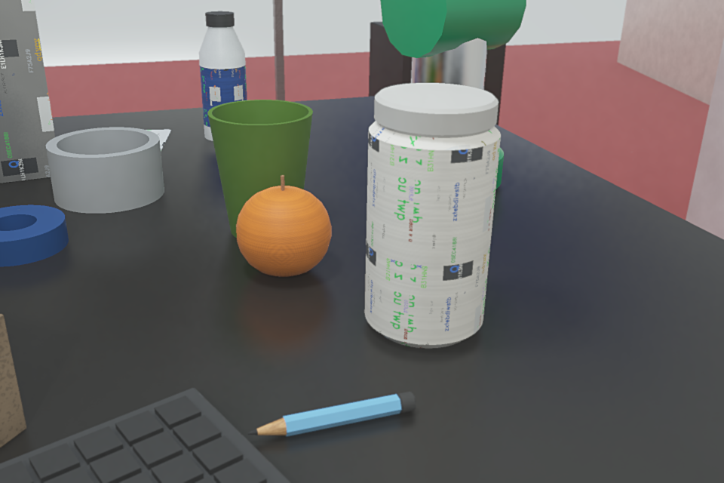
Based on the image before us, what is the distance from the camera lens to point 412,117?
37.7 centimetres

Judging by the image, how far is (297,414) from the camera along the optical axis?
359 millimetres

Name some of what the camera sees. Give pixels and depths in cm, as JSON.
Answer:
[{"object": "bottle", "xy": [221, 65], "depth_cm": 77.7}, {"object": "cup", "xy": [259, 148], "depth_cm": 52.6}]

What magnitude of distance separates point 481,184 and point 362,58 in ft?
16.507

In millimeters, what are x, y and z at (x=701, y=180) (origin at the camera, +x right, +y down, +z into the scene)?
(708, -126, 1543)

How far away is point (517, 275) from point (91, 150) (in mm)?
400

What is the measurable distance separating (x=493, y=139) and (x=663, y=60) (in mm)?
4743

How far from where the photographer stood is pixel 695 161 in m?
3.169

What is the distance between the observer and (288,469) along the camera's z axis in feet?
1.105

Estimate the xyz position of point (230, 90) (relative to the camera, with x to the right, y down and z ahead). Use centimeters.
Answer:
(-14.0, -16.1, 79.0)

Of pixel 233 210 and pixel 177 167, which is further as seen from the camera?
pixel 177 167

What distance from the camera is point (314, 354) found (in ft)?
1.394

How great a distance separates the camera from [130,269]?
1.710 ft

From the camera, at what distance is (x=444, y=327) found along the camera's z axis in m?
0.421

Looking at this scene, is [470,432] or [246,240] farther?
[246,240]

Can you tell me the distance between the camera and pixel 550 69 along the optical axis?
197.67 inches

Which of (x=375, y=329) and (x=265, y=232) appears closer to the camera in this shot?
(x=375, y=329)

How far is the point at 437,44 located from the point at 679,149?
3.049 meters
